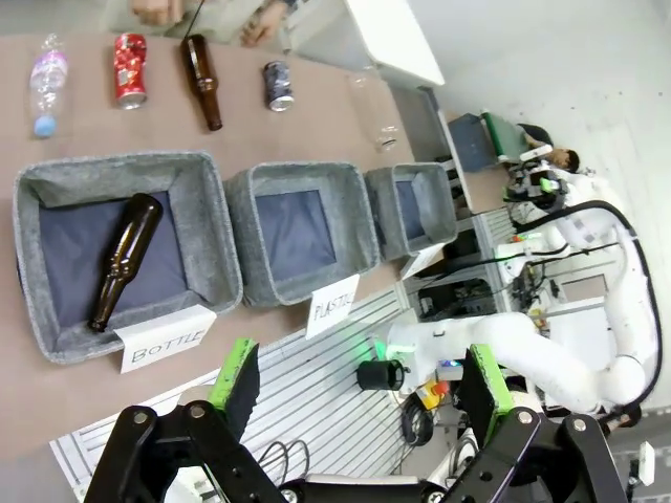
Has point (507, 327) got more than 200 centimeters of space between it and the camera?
no
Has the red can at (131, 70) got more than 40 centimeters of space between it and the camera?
yes
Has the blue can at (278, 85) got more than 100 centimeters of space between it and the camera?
no
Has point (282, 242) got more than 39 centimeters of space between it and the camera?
yes
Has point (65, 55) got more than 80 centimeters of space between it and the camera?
no
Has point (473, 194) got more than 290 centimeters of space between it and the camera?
no
